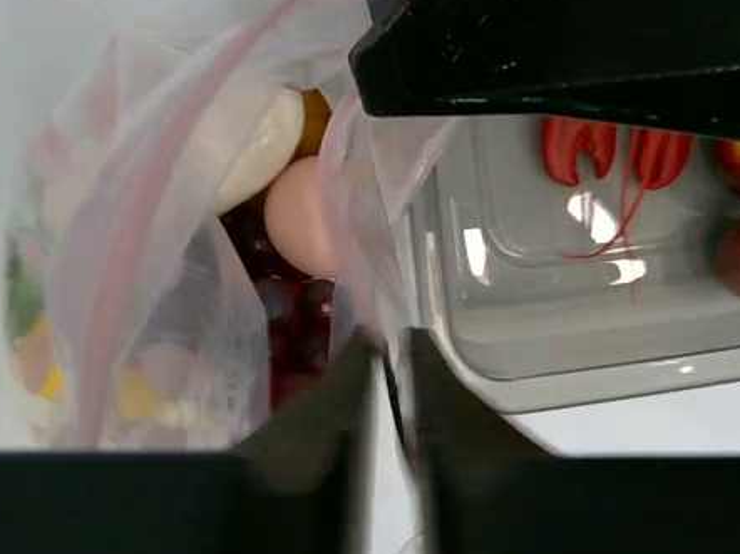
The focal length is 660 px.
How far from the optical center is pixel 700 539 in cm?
3.0

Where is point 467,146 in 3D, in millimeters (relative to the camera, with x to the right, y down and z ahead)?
(57, -76, 374)

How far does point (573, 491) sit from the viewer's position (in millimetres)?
33

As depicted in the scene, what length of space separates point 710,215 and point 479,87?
349 millimetres

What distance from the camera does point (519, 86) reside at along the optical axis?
9.7 cm

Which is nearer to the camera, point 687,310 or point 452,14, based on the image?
point 452,14

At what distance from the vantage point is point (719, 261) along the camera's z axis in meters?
0.368

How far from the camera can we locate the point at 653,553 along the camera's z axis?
30 mm

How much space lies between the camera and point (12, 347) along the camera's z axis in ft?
1.148

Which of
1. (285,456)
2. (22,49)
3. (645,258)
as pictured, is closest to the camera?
(285,456)

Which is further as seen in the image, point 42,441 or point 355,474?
point 42,441

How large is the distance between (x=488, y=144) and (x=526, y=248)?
0.212ft

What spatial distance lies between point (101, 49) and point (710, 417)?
16.38 inches

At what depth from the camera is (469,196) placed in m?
0.375

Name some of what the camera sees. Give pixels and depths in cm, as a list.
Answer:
- grey tray [653,350]: 31.8 cm

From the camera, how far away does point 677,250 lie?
38.8 cm

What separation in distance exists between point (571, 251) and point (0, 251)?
0.315 meters

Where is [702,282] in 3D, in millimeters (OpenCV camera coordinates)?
(204, 3, 388)
